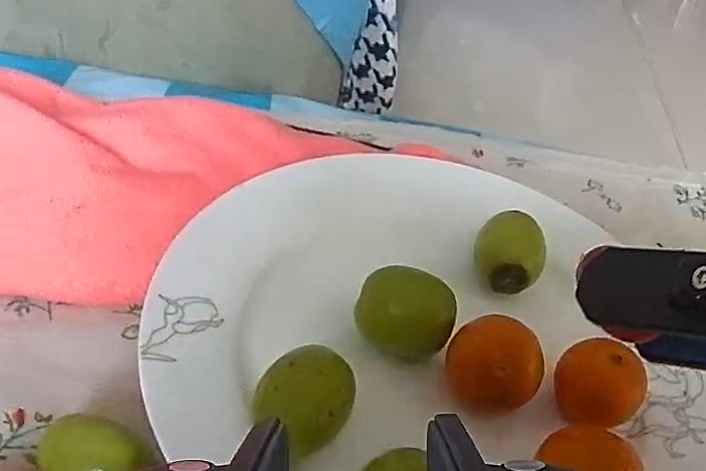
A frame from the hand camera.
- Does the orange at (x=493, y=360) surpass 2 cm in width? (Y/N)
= Y
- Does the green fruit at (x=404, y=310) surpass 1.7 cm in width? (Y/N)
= Y
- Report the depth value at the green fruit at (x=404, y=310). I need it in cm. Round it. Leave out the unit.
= 24
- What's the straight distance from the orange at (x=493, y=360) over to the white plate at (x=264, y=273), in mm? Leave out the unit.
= 87
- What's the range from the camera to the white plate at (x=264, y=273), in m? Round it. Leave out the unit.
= 0.27
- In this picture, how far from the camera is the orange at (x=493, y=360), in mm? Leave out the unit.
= 233
